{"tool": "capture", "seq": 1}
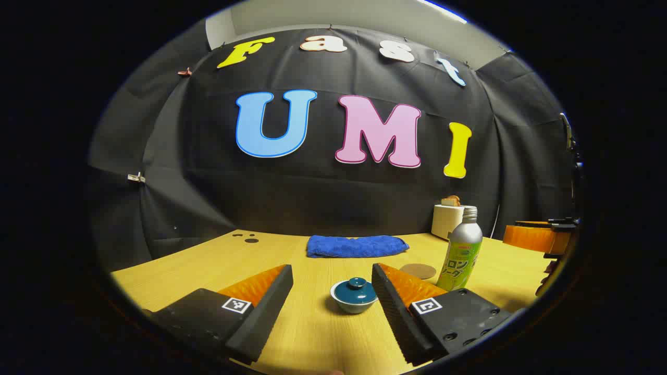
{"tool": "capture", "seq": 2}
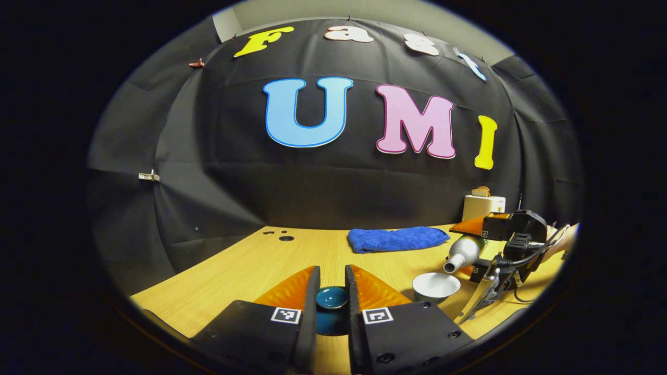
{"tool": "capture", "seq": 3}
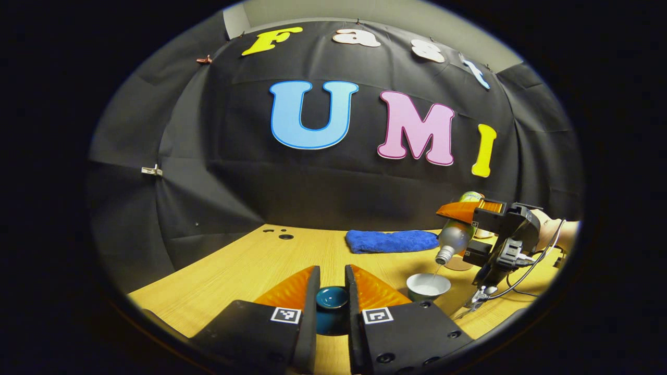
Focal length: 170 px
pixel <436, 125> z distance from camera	23.4 inches
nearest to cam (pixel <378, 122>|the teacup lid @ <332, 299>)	The teacup lid @ <332, 299>
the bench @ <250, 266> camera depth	12.4 inches
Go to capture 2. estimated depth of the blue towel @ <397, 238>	20.5 inches
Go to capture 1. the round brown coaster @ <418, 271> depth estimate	13.7 inches
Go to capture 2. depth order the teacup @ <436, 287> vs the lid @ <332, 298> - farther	The teacup
